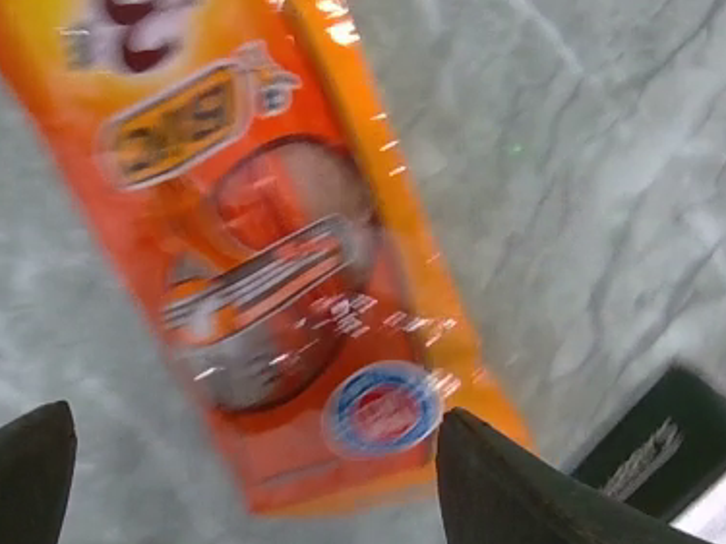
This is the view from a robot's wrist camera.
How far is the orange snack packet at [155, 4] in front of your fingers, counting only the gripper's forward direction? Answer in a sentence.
The approach-axis offset between the TCP and the orange snack packet at [155, 4] is 5.2 cm.
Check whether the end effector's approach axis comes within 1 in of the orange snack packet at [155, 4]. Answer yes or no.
No
